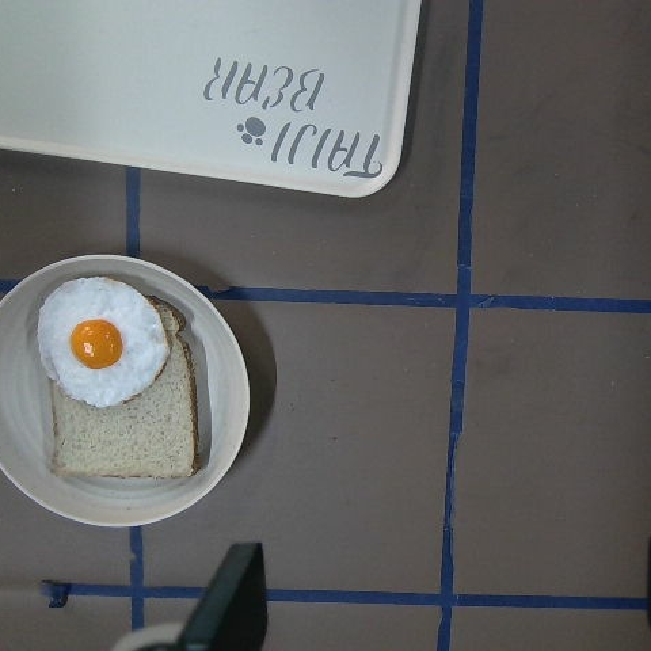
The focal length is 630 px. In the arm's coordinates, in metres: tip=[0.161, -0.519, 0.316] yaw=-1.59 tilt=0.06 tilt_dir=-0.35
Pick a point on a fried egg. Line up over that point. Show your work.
Fried egg: at (102, 342)
Spot straight below the gripper: (415, 377)
Error right in the picture ≈ -0.219 m
Error up in the picture ≈ 0.035 m
Picture right, in the arm's axes = (cos(yaw), sin(yaw)) = (cos(-1.59), sin(-1.59)) = (-0.019, -1.000)
Picture up, in the arm's axes = (-sin(yaw), cos(yaw)) = (1.000, -0.019)
Move = error right · picture right + error up · picture up = -0.219 · (-0.019, -1.000) + 0.035 · (1.000, -0.019) = (0.039, 0.218) m
Target = tip + move = (0.161, -0.519) + (0.039, 0.218) = (0.200, -0.301) m
Length of the move = √(0.039² + 0.218²) = 0.221 m
Already lined up (within 0.02 m)? 0.221 ≥ 0.02, so no
